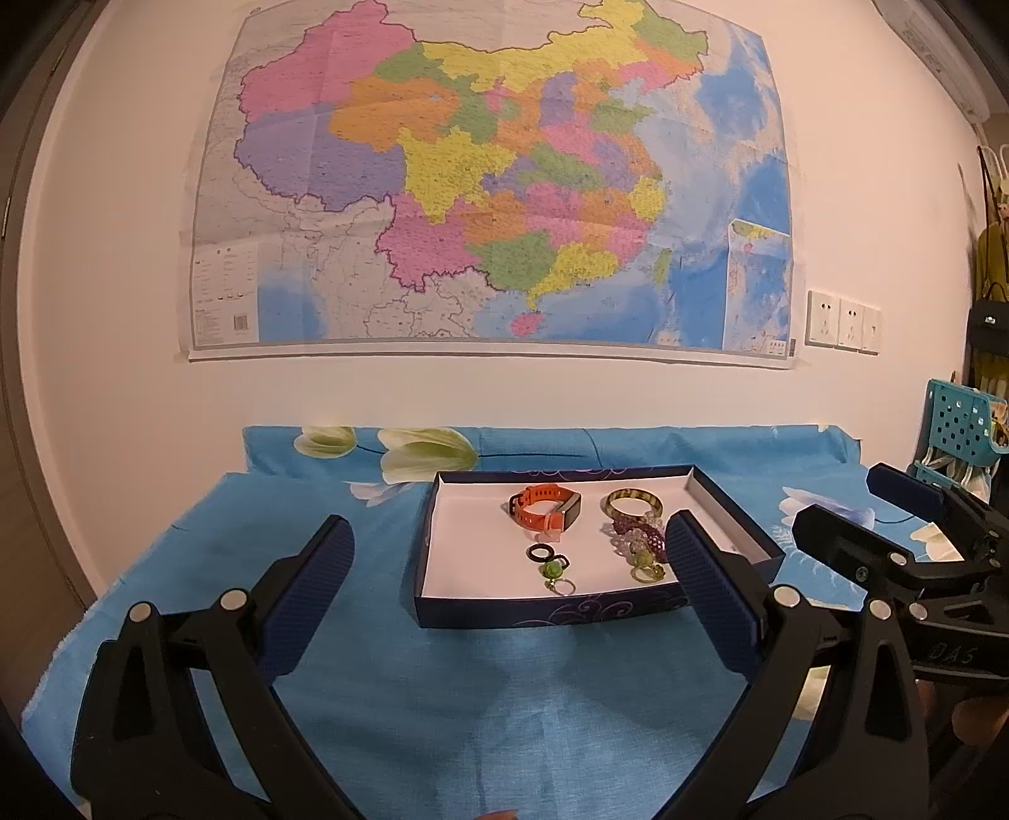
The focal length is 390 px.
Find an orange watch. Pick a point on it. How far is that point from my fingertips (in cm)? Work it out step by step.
Where the fingertips would meet: at (506, 507), depth ≈ 13.1 cm
Orange watch: at (555, 522), depth ≈ 34.1 cm
Forward = object depth − fingertip depth = 34.1 − 13.1 = 21.0 cm
Right of the fingertips ≈ 4.4 cm
Down from the fingertips ≈ 7.1 cm
Straight-line distance = √(forward² + right² + down²) = √(21.0² + 4.4² + 7.1²) = 22.6 cm
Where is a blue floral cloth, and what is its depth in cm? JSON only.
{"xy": [593, 718], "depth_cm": 16.4}
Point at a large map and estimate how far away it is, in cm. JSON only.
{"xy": [562, 175], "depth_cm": 40.3}
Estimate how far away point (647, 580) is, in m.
0.28
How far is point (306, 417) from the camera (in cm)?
47.4
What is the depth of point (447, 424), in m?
0.49
